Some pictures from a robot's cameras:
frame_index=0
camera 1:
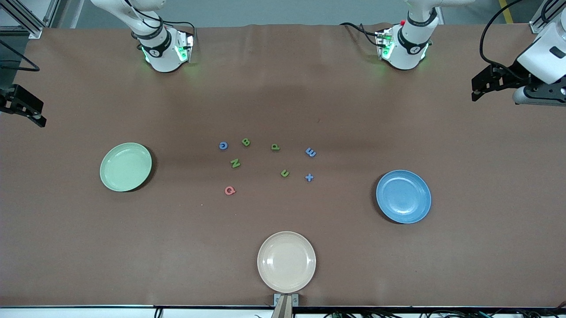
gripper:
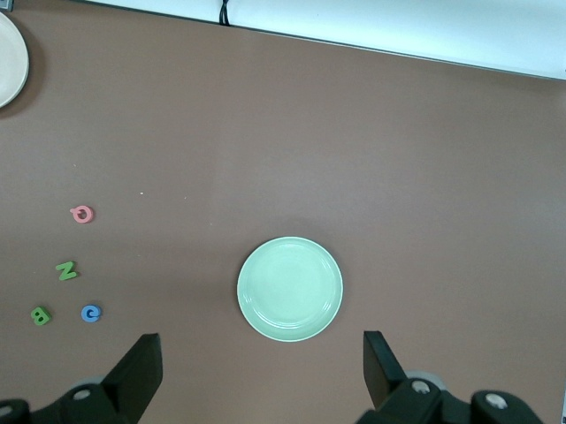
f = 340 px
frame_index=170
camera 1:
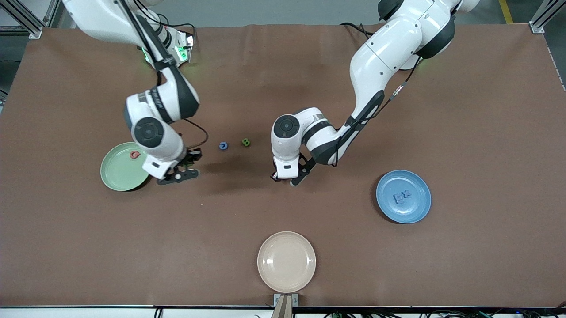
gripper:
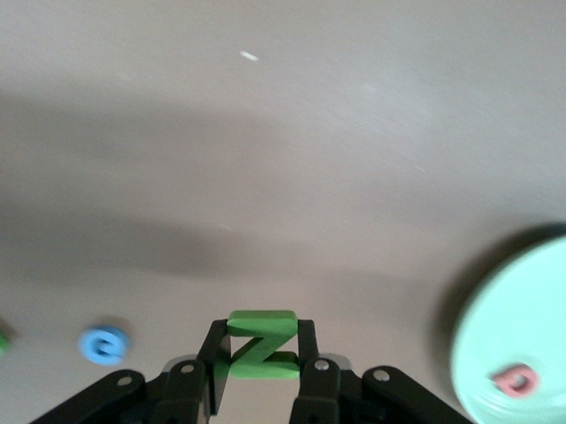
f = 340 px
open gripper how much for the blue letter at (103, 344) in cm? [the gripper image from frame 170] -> Approx. 3.7 cm
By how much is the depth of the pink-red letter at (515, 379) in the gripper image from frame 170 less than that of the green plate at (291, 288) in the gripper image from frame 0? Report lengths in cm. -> 36.0 cm
